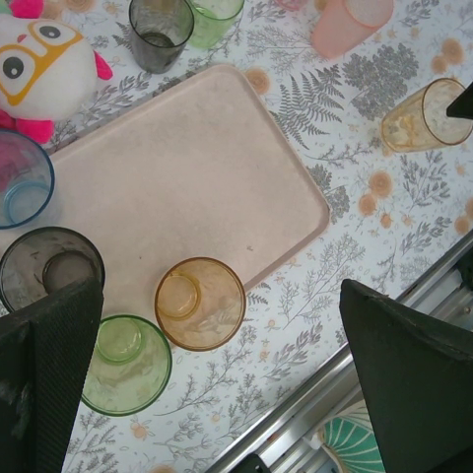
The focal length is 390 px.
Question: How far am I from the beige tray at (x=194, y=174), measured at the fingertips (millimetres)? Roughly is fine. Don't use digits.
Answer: Three hundred sixty-three millimetres

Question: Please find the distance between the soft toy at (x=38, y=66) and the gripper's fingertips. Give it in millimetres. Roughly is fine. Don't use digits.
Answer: Three hundred fifty-one millimetres

